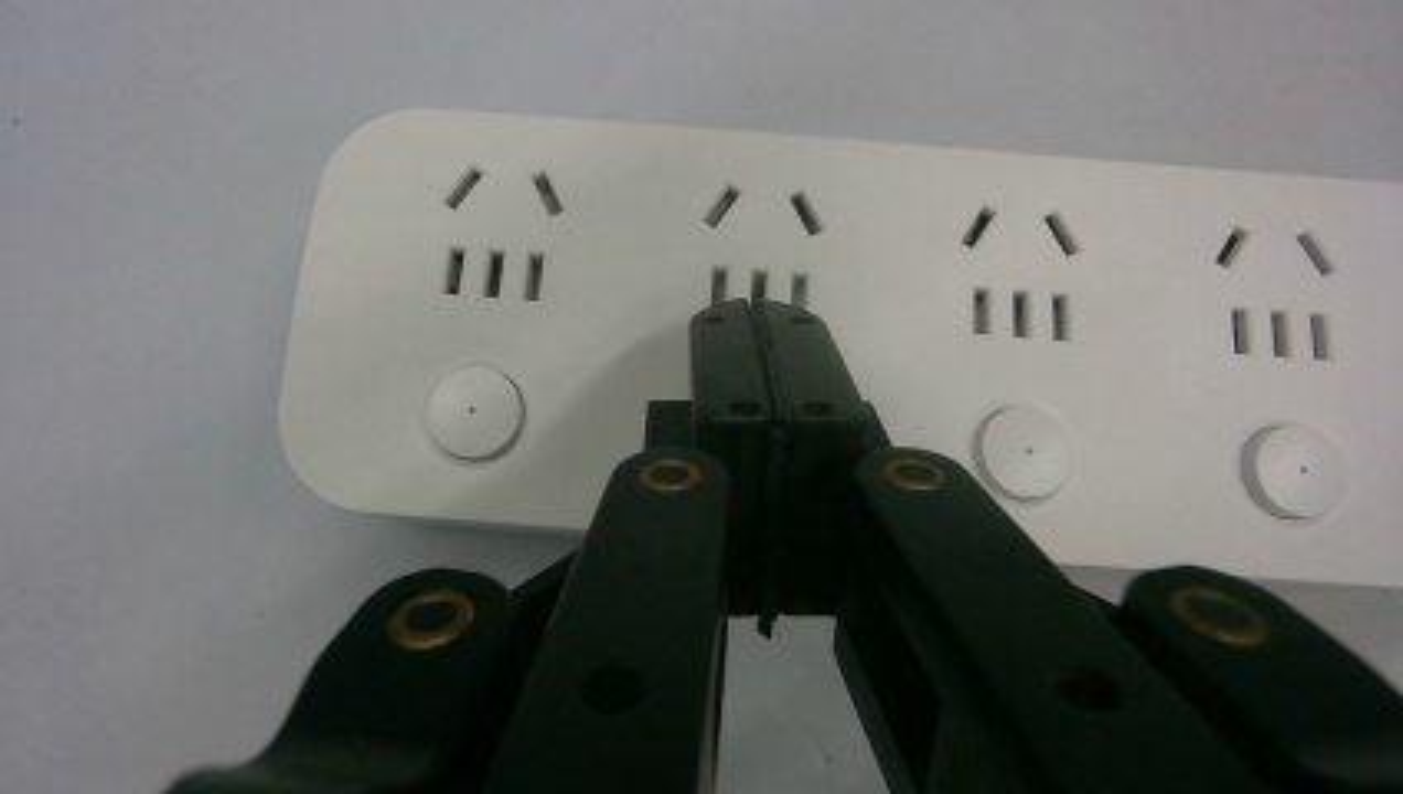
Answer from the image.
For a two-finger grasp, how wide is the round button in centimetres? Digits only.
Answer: 1.4
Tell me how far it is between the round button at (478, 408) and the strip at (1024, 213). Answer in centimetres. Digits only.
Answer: 9.4
